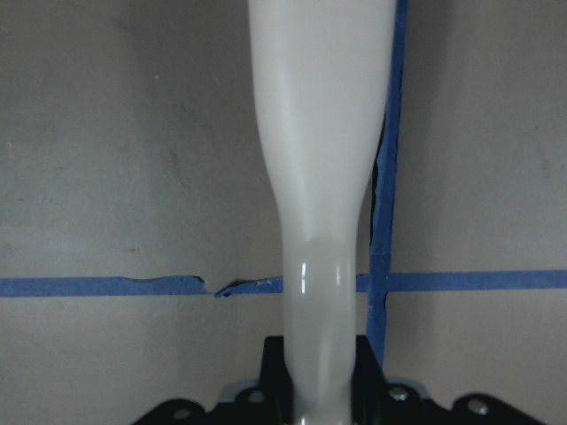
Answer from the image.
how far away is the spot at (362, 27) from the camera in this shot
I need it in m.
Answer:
0.123 metres.
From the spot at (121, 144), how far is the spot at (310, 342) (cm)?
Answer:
11.5 centimetres.
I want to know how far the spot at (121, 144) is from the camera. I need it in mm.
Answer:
176 millimetres.
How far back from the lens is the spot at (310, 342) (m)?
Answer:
0.130 metres.
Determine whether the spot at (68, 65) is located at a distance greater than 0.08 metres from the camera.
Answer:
Yes.
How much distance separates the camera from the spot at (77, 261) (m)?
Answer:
0.192 metres.
